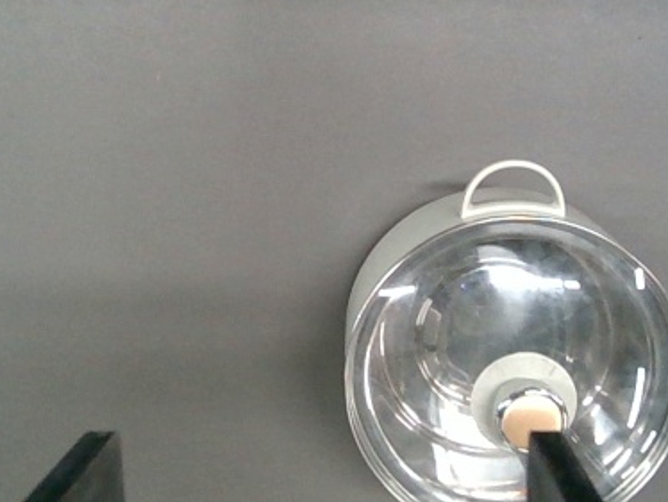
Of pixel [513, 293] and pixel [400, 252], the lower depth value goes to pixel [400, 252].
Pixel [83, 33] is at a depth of 58.1 centimetres.
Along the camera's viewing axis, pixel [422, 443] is 54.1 centimetres out.
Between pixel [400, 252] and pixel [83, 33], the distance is 33.2 centimetres.
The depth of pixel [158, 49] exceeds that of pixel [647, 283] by 11.3 centimetres.
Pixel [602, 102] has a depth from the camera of 56.8 centimetres.
